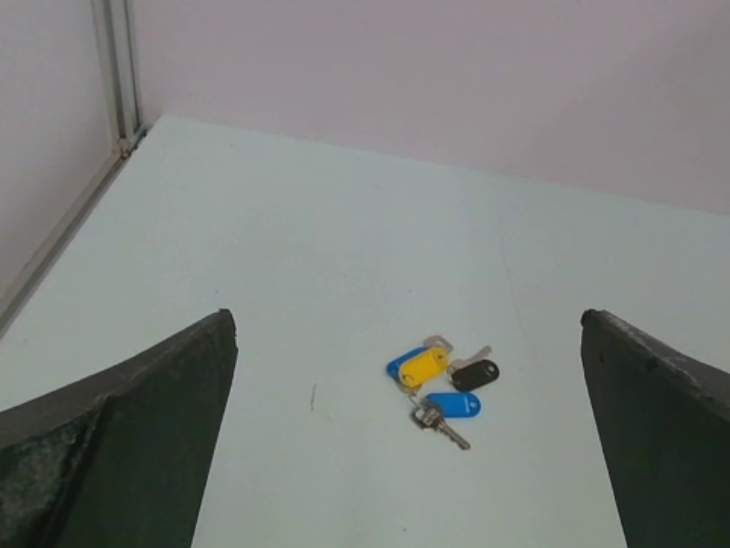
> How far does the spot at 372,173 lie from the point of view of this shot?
Estimated at 72.2 centimetres.
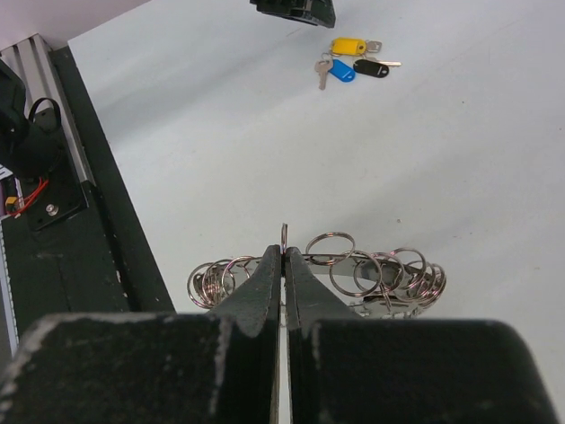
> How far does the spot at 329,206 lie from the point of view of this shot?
Estimated at 39.1 centimetres.
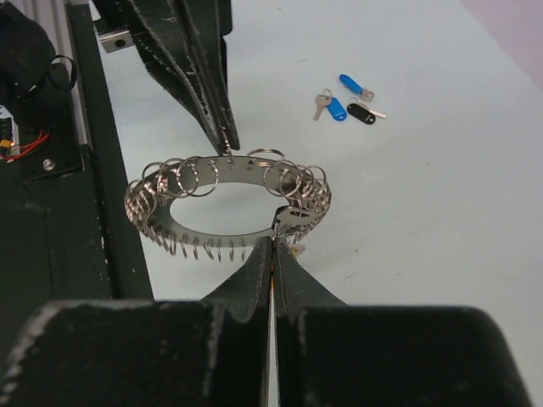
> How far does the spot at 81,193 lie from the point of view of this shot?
Estimated at 41.9 centimetres.
